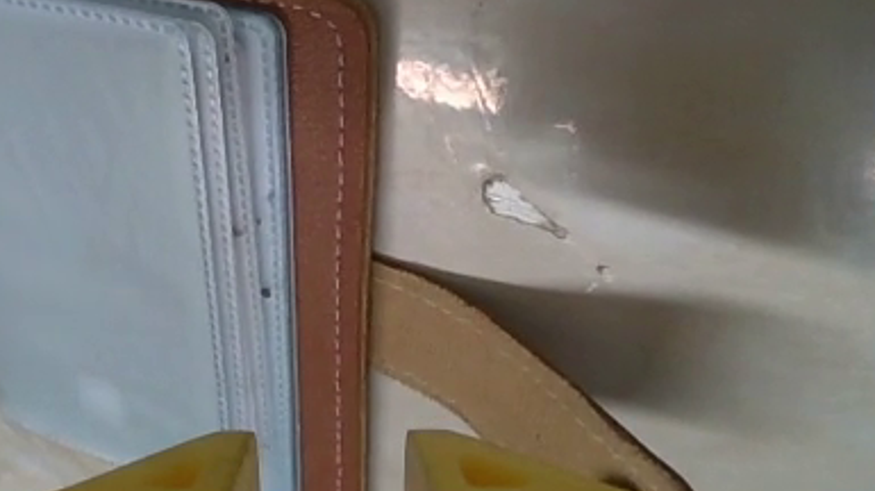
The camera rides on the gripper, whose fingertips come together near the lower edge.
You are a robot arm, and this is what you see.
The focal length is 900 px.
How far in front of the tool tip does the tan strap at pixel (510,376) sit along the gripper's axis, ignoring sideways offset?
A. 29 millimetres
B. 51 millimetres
A
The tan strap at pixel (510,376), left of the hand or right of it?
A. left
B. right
B
